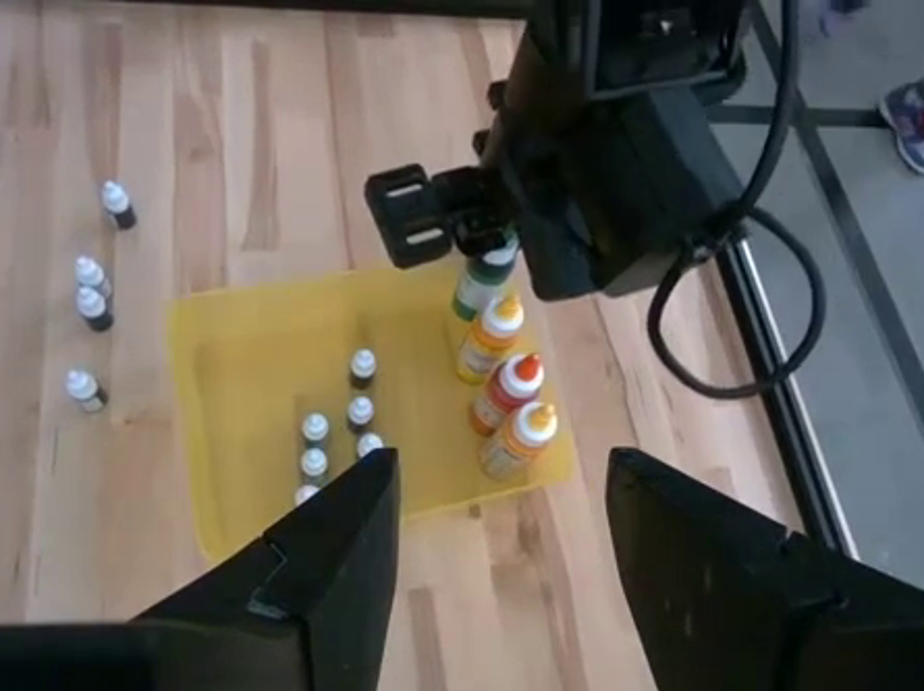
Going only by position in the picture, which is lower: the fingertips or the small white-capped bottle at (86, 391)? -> The fingertips.
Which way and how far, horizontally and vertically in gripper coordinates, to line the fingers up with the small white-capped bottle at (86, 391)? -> Left 263 millimetres, down 121 millimetres.
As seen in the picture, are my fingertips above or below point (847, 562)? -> Above.
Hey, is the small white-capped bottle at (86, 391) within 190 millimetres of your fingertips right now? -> Nope.
